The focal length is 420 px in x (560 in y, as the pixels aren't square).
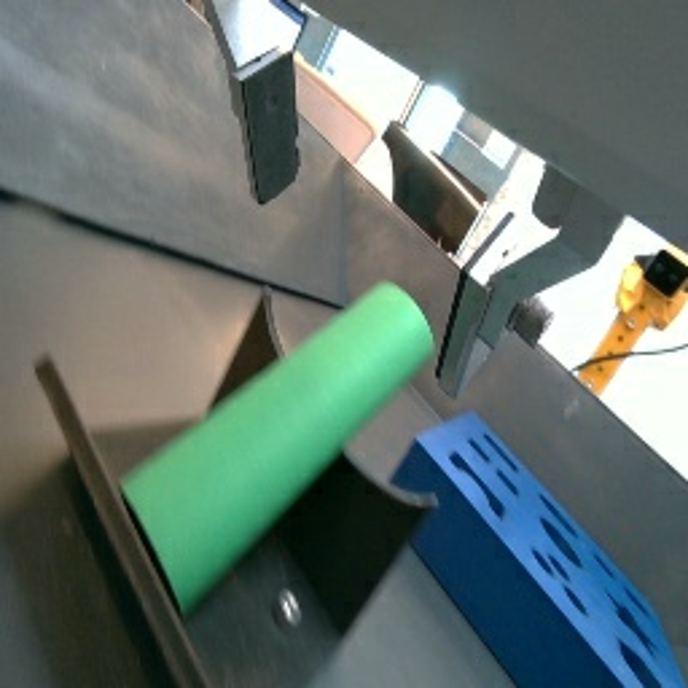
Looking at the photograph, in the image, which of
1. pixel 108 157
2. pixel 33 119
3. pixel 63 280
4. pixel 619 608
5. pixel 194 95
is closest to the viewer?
pixel 63 280

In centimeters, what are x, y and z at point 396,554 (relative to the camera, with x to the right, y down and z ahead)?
(2.7, 7.1, 18.6)

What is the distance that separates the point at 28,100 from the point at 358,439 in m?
0.315

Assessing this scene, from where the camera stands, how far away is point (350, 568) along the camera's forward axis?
0.644 ft

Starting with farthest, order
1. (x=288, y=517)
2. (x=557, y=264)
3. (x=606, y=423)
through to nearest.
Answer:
(x=606, y=423) > (x=288, y=517) > (x=557, y=264)

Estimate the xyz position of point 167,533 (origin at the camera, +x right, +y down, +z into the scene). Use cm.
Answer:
(-5.7, 4.8, 14.0)

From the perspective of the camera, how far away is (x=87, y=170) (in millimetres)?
318

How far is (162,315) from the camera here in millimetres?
307

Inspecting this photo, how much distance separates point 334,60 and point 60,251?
3.669 m

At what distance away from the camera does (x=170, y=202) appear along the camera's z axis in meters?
0.385

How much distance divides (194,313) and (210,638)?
0.222 metres

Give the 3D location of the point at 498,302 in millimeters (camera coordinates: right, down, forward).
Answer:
(39, -8, 102)

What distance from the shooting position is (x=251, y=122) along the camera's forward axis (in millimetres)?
145

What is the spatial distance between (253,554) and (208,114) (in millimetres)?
367

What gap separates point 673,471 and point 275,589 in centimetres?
52.4

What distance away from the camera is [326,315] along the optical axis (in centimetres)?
58.7

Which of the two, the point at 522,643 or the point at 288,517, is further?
the point at 522,643

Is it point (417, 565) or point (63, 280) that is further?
point (417, 565)

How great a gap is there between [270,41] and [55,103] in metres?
0.250

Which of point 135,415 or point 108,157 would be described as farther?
point 108,157

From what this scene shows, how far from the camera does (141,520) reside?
0.461 ft

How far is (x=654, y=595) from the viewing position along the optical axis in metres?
0.477

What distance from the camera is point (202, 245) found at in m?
0.415
